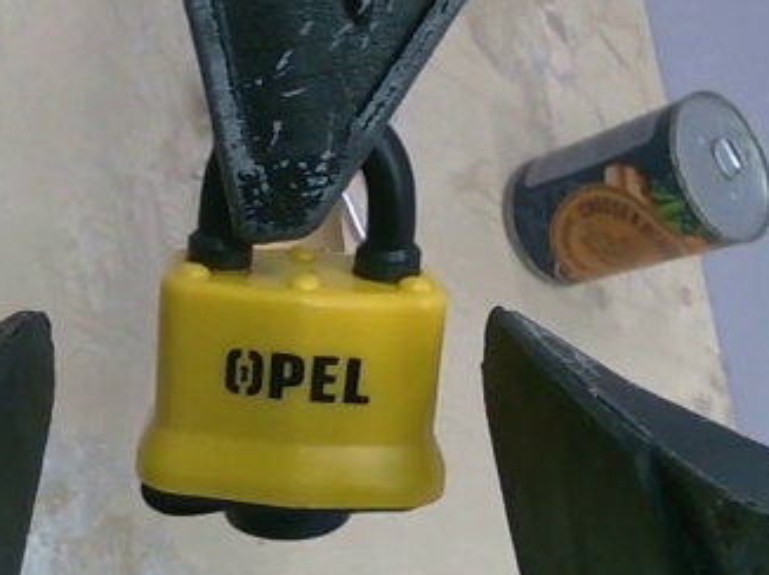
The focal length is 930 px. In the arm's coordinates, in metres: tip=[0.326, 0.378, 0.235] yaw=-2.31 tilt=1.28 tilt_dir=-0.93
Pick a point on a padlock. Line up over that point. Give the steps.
Padlock: pixel (291, 427)
Going straight down, the gripper lands at: (267, 330)
Gap right in the image ≈ 0.000 m
Gap up in the image ≈ -0.016 m
Image right, in the arm's axes = (cos(yaw), sin(yaw)) = (cos(-2.31), sin(-2.31)) = (-0.674, -0.739)
Image up, in the arm's axes = (-sin(yaw), cos(yaw)) = (0.739, -0.674)
Move = gap right × image right + gap up × image up = 0.000 × (-0.674, -0.739) + (-0.016) × (0.739, -0.674) = (-0.012, 0.011) m
Target = tip + move = (0.326, 0.378) + (-0.012, 0.011) = (0.314, 0.389) m
Distance to move = √((-0.012)² + 0.011²) = 0.016 m
Lined up before the move (within 0.02 m)? 0.016 < 0.02, so yes
